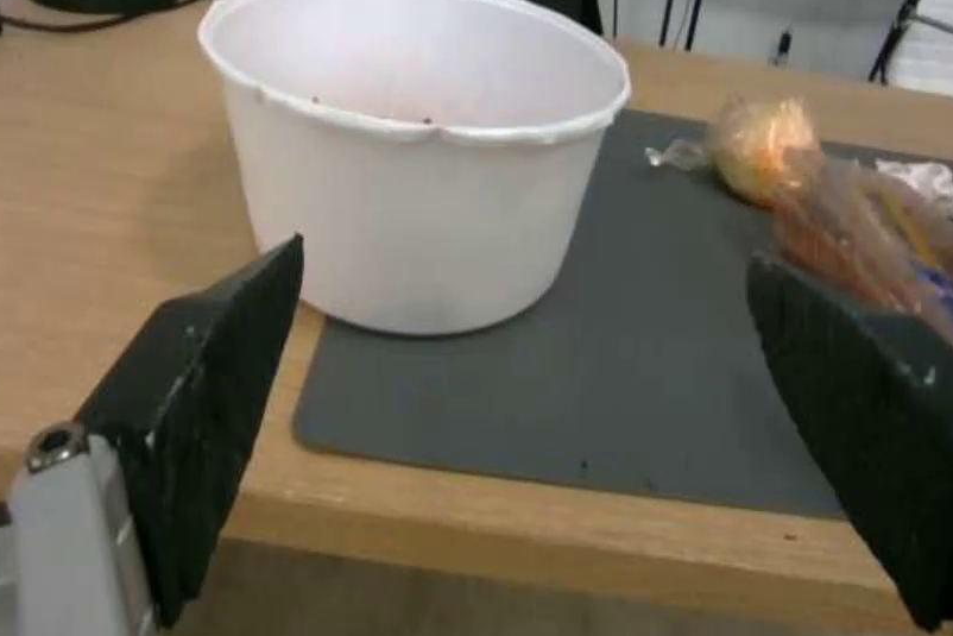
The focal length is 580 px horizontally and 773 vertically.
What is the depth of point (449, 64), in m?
0.424
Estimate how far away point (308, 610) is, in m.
1.052
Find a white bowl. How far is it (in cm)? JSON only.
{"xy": [425, 165], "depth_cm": 24.5}
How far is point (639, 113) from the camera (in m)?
0.572
